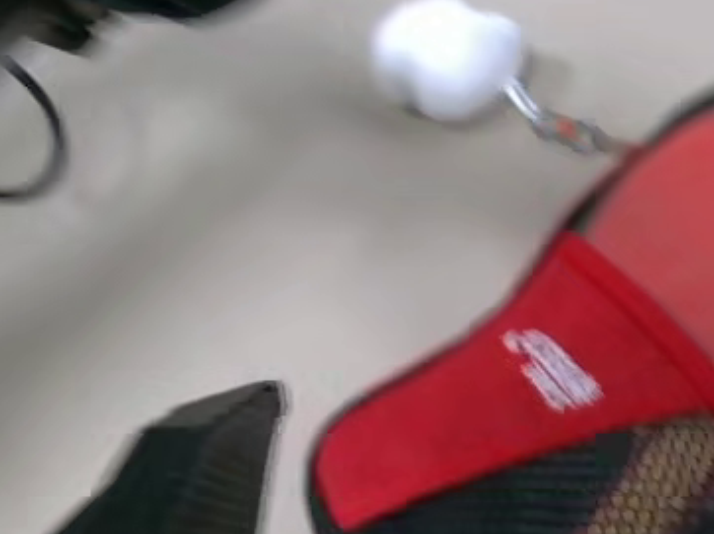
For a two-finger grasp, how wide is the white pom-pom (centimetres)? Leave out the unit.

6.1

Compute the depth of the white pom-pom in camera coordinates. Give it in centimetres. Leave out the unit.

32.8

